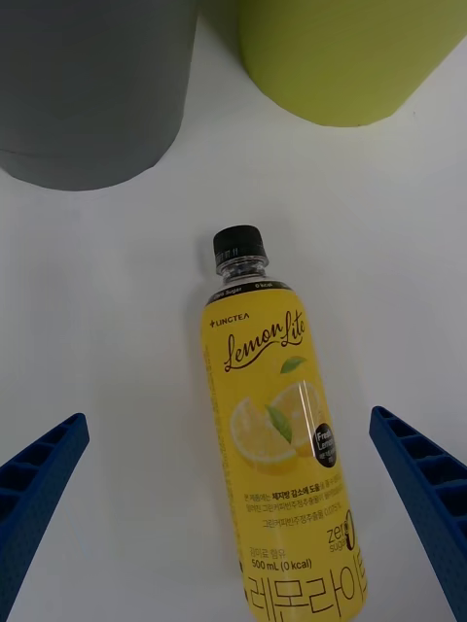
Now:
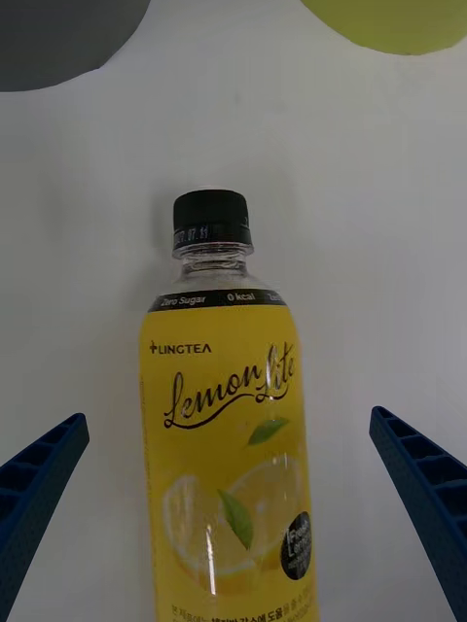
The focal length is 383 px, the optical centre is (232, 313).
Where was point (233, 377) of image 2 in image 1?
[265, 331]
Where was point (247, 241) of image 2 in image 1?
[263, 254]
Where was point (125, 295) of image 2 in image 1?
[185, 308]
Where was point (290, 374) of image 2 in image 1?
[302, 330]
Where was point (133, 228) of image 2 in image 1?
[185, 263]
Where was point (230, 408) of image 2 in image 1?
[265, 351]
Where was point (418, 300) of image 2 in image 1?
[397, 290]
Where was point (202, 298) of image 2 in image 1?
[239, 288]
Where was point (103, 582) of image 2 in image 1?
[189, 516]
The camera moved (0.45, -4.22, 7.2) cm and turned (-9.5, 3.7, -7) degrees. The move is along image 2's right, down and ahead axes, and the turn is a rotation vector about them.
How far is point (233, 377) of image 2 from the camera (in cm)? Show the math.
Same point in image 1: (265, 331)
Lens distortion: small
Corrected for the turn = (265, 331) rotated by (9.5, -3.7, 7) degrees = (242, 270)
Disparity in y = 270 − 377 = -107 px
Pixels from centre = 270 − 313 = -43 px
Depth = (focal length × move down − pixels from centre × move ahead) ÷ disparity = (383 × (-4.22) − (-43) × 7.2) ÷ (-107) = (-1616.26 − (-309.6)) ÷ (-107) = -1306.66 ÷ (-107) = 12.2 cm
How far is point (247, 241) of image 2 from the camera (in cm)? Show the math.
Same point in image 1: (263, 254)
Lens distortion: small
Corrected for the turn = (263, 254) rotated by (9.5, -3.7, 7) degrees = (250, 190)
Disparity in y = 190 − 241 = -51 px
Pixels from centre = 190 − 313 = -123 px
Depth = (focal length × move down − pixels from centre × move ahead) ÷ disparity = (383 × (-4.22) − (-123) × 7.2) ÷ (-51) = (-1616.26 − (-885.6)) ÷ (-51) = -730.66 ÷ (-51) = 14.3 cm
